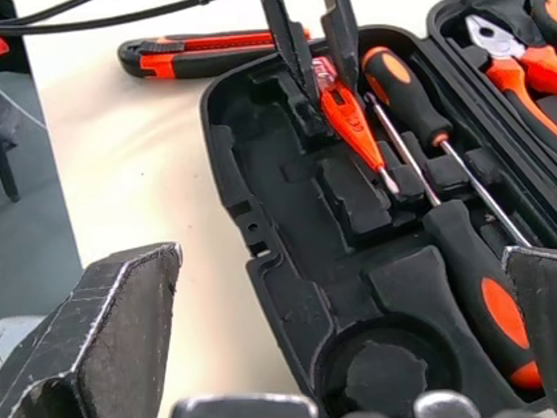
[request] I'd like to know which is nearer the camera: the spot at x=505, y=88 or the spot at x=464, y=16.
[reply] the spot at x=505, y=88
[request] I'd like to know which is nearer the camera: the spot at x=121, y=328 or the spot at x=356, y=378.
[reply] the spot at x=121, y=328
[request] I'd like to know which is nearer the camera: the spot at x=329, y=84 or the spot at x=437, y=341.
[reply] the spot at x=437, y=341
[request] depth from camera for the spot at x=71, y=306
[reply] 2.7 inches
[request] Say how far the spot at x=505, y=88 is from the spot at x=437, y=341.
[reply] 6.2 inches
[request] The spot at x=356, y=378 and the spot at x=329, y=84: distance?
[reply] 6.3 inches
